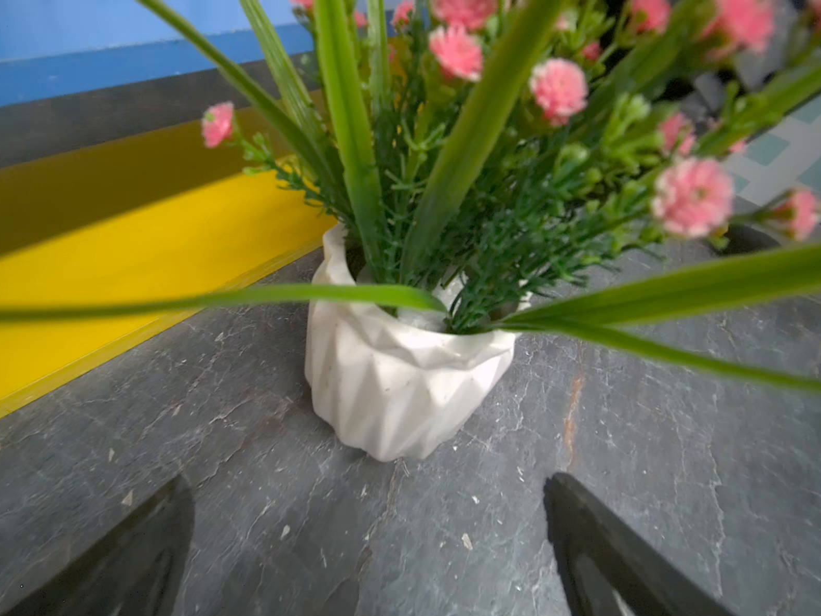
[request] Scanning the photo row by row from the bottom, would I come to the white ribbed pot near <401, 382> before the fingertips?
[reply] No.
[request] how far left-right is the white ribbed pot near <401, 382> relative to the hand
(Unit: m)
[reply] Right by 0.012 m.
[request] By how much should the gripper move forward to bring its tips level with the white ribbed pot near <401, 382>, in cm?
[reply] ~3.4 cm.
